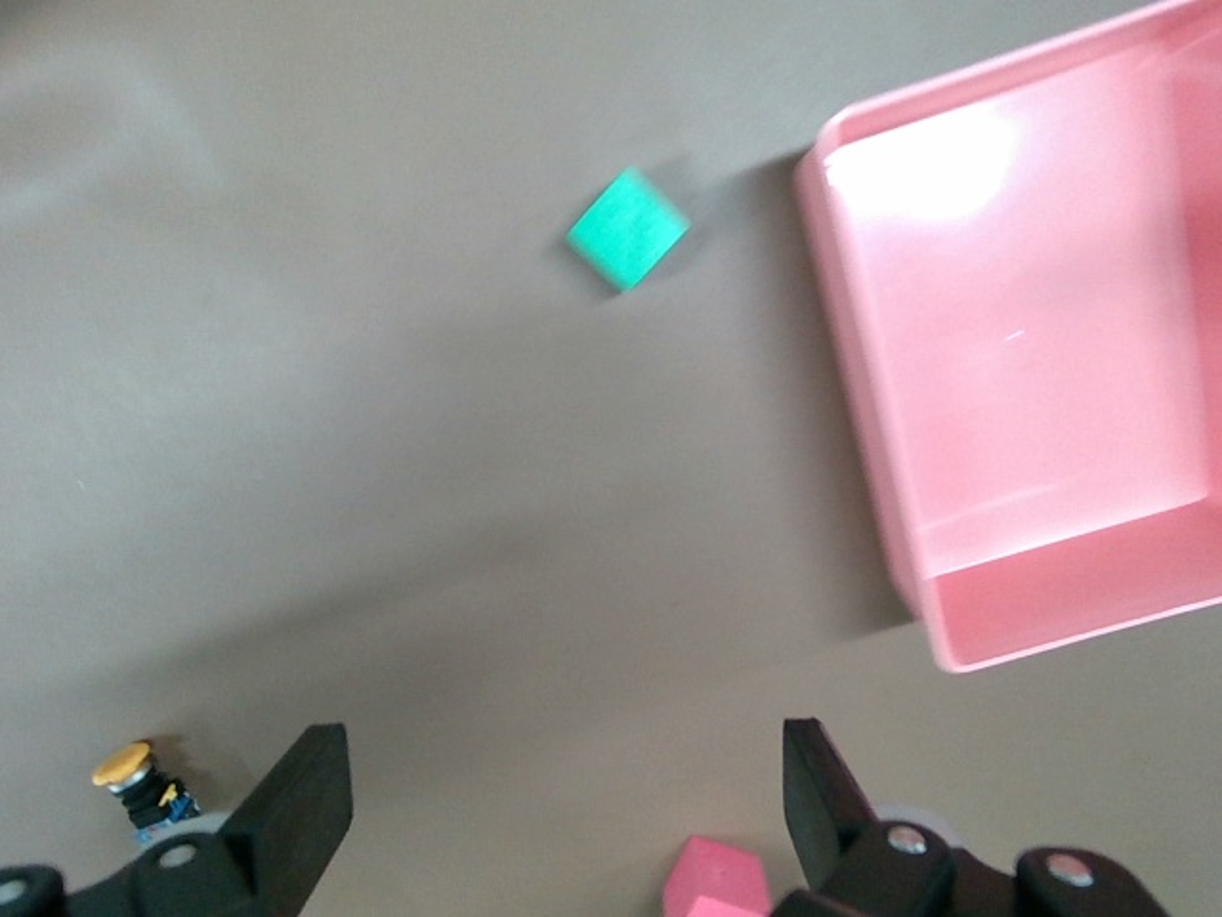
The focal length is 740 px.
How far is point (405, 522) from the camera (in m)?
0.52
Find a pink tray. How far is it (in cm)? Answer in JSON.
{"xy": [1016, 211], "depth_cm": 45.7}
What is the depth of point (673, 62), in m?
0.44
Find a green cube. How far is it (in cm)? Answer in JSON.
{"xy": [631, 228], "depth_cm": 41.6}
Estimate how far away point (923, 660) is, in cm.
54.3
